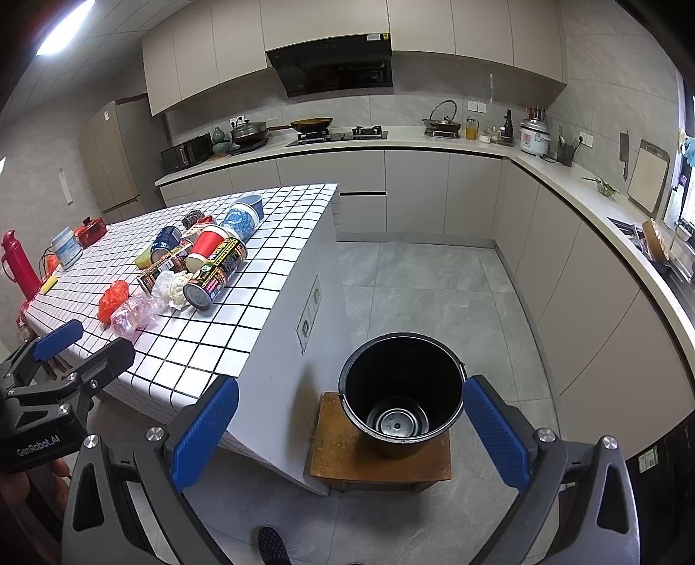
What is the distance between the camera and point (x=255, y=232) (m)? 0.54 m.
From where this photo was taken, how far away is point (x=347, y=267) (m)? 1.90 m.
How far apart, point to point, are point (x=347, y=267) and point (x=137, y=211) (m)? 2.18 m.
At what distance from the camera does point (x=270, y=177) appear (m)? 1.83 m.
How far from the camera would you say point (x=540, y=263) is (m)? 1.18 m.
How far into the scene is point (x=284, y=140), counting from the camera (m)? 1.96 m.
